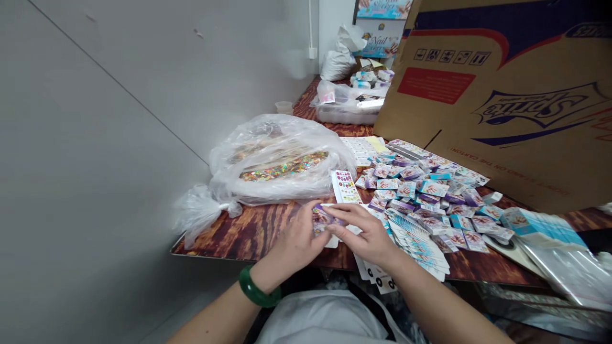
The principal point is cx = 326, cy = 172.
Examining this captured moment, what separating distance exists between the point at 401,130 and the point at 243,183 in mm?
659

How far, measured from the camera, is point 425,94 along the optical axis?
1.639 feet

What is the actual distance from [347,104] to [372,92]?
0.786 feet

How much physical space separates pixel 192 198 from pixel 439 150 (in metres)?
0.798

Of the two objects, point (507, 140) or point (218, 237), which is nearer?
point (218, 237)

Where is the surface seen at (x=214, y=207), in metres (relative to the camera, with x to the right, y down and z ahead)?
(-0.284, 0.118, 0.382)

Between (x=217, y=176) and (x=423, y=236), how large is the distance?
55.9 centimetres

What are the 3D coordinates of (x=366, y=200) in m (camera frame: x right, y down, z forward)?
(0.125, 0.116, 0.465)

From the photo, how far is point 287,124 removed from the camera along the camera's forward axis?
18.00 inches

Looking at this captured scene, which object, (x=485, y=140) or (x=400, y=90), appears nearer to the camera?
(x=485, y=140)

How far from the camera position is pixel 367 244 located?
0.675ft

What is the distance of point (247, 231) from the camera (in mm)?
381

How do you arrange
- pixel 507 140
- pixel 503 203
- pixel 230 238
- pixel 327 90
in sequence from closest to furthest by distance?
1. pixel 230 238
2. pixel 507 140
3. pixel 503 203
4. pixel 327 90

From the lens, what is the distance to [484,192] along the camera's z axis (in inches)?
19.89

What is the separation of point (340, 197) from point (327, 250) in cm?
17.7

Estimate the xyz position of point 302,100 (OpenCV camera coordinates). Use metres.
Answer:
(-0.188, -0.746, 1.178)

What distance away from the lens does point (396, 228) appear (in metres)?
0.355

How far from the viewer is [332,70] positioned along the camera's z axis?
1.577m

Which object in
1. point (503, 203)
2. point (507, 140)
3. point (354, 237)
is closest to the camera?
point (354, 237)

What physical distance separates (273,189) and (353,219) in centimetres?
26.1

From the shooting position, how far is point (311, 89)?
138.2 centimetres

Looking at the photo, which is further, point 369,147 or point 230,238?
point 369,147

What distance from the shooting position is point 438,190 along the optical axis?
0.390 m
